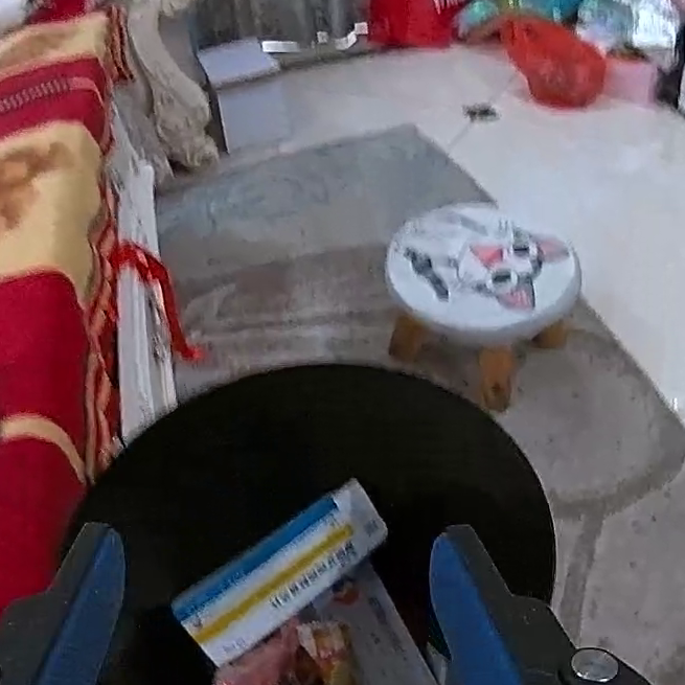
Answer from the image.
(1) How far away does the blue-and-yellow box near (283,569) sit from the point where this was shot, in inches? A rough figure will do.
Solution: 14 in
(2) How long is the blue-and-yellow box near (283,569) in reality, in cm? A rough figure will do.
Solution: 13 cm
